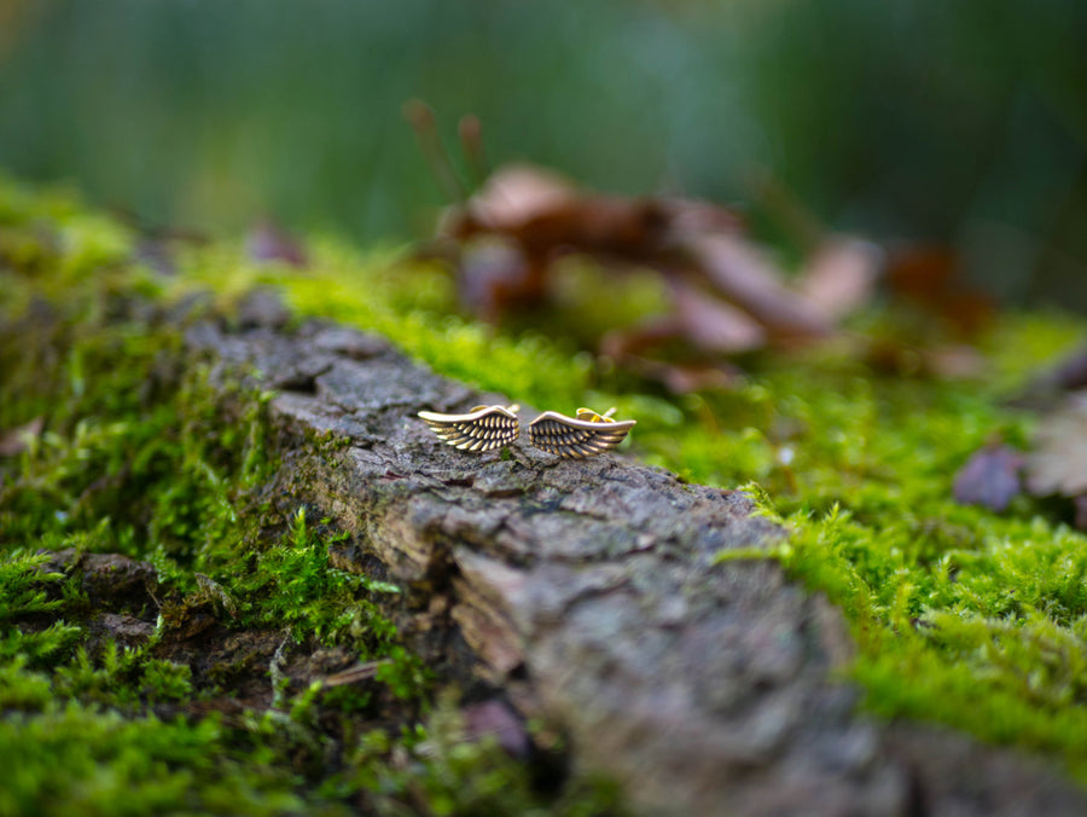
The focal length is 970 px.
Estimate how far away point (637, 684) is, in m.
0.080
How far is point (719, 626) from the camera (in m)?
0.084
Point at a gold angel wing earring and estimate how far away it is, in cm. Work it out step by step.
Position in the image: (577, 433)
Opposite edges: (529, 434), (633, 427)
Apparent size = √((633 - 529)² + (434 - 427)²) = 104 px
Actual size ≈ 1.1 cm
Depth = focal length · actual size / apparent size = 970 · 1.1 / 104 = 10.3 cm
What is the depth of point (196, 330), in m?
0.129
